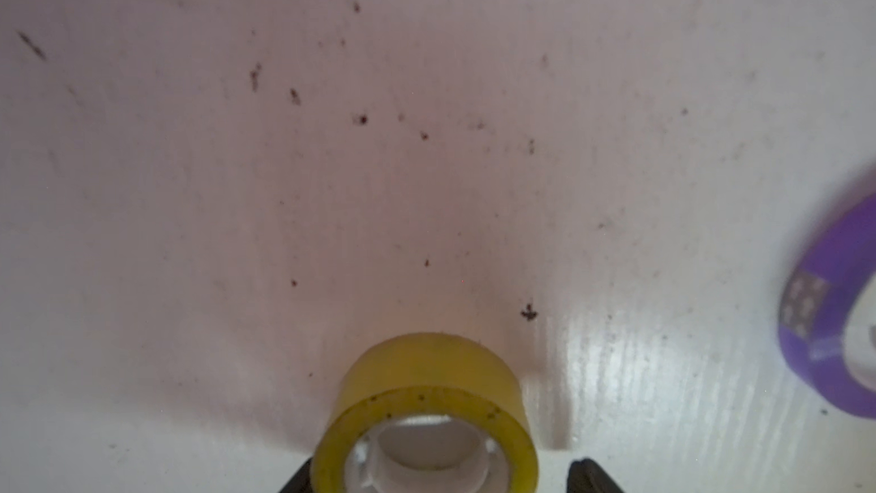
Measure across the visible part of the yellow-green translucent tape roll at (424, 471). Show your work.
Actual size ≈ 4.6 cm
Edges: (334, 409), (535, 488)
Size in pixels = √((535 − 334)² + (488 − 409)²) = 216 px
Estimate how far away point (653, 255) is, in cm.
8.3
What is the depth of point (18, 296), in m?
0.085
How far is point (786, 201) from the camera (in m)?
0.079
